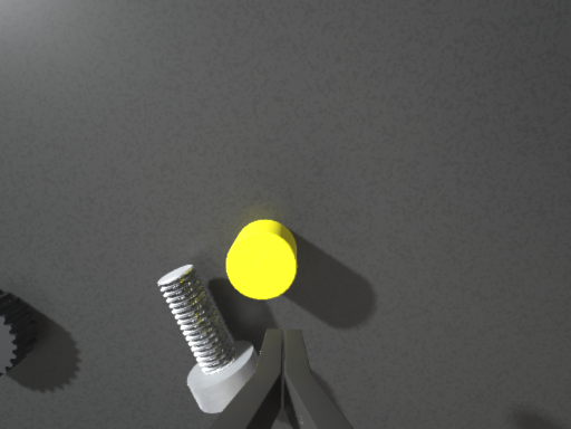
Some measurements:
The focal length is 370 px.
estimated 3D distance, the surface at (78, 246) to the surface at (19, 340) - 6.0 centimeters
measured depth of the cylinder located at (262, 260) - 17.7 centimeters
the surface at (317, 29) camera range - 18.5 centimeters
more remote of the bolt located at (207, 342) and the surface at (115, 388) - the surface at (115, 388)
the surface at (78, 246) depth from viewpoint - 20.9 centimeters
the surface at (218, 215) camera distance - 20.4 centimeters
